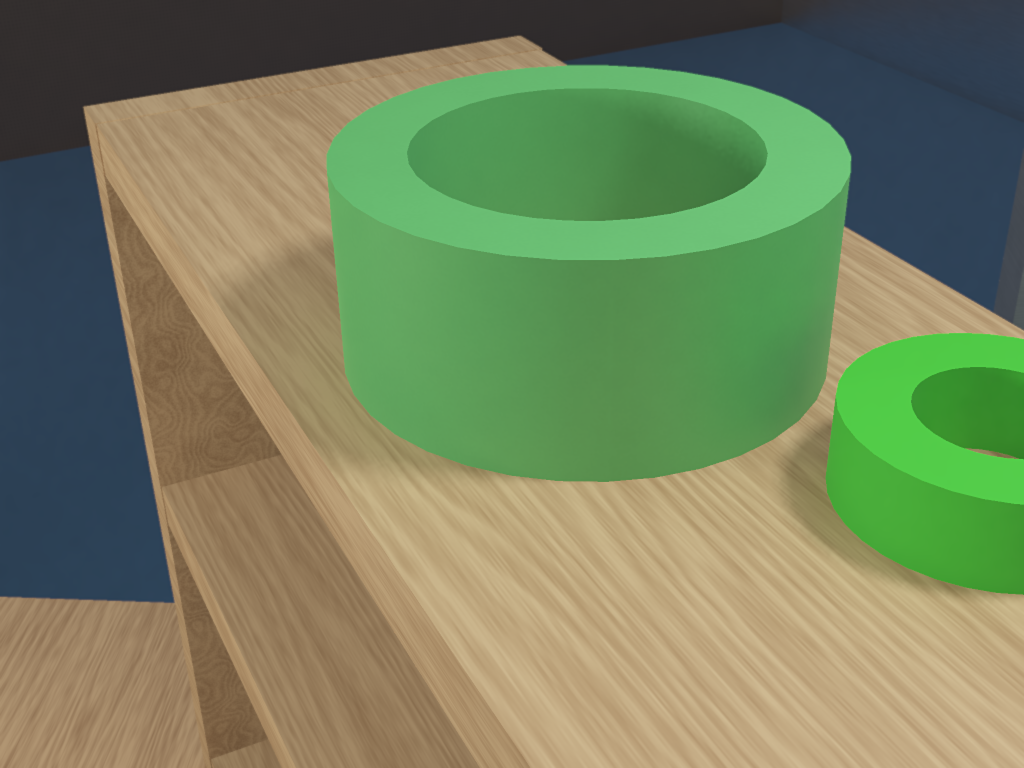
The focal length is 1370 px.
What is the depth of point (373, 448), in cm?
28.0
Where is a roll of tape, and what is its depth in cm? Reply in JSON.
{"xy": [587, 300], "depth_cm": 24.8}
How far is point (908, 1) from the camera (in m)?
3.540
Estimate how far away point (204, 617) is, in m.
0.557
